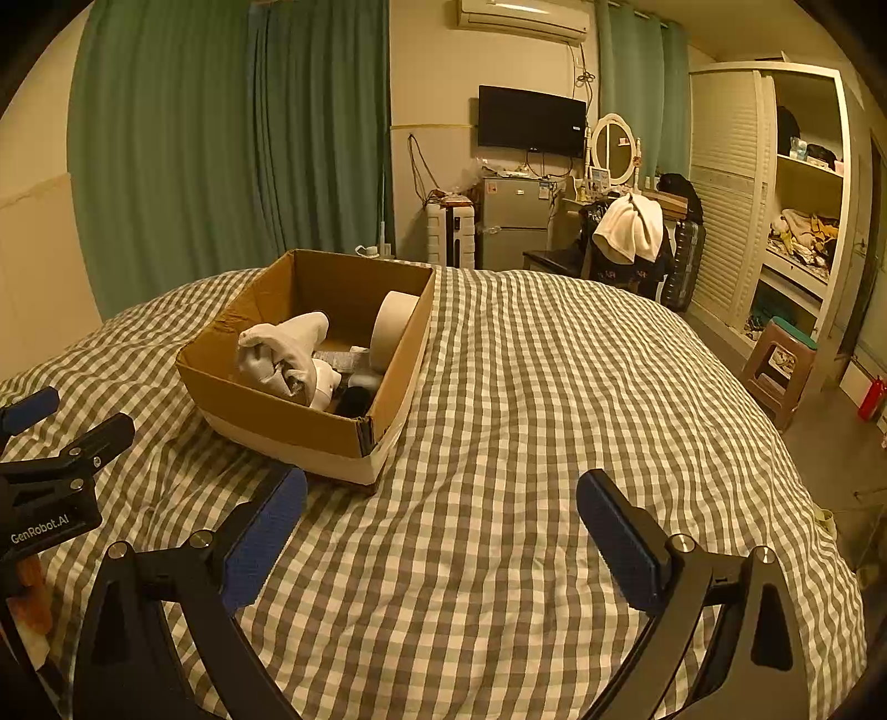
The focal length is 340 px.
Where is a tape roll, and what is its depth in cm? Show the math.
Position in the image: (395, 310)
Opposite edges: (371, 366), (403, 293)
Size in pixels = √((403 - 371)² + (366 - 293)²) = 80 px
True size ≈ 7.5 cm
Depth = focal length · true size / size in pixels = 340 · 7.5 / 80 = 31.9 cm
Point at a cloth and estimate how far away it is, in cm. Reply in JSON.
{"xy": [272, 353], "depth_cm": 25.2}
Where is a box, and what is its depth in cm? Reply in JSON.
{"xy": [349, 288], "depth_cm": 39.6}
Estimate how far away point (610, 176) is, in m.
1.92
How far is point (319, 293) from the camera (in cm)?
40.7
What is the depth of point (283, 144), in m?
1.77
